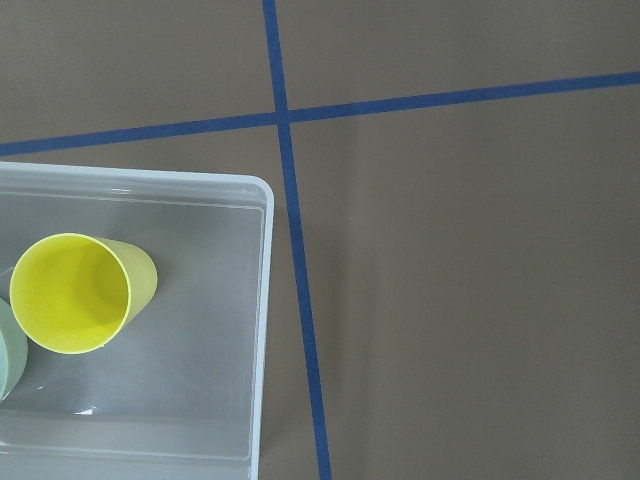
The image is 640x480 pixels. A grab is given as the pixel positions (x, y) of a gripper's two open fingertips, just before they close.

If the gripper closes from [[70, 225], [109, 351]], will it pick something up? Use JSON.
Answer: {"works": true}

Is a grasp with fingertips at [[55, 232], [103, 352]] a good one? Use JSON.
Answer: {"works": true}

